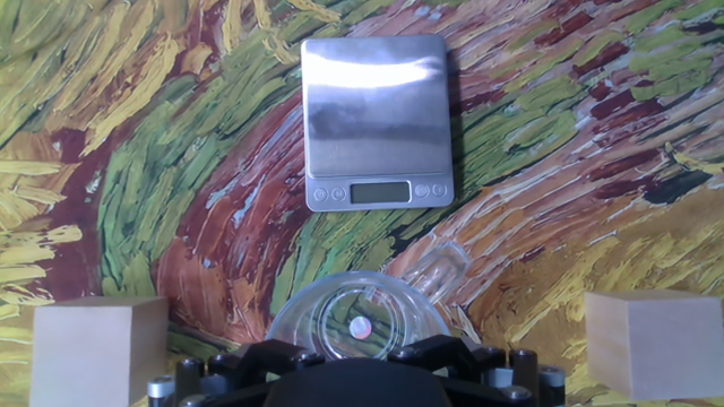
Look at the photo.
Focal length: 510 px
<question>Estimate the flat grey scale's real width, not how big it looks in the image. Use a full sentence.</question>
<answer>The width of the flat grey scale is 4.2 inches.</answer>
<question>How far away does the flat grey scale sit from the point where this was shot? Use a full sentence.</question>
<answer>In this image, the depth of the flat grey scale is roughly 14.4 inches.</answer>
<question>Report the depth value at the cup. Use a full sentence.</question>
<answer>The camera is separated from the cup by 14.1 inches.</answer>
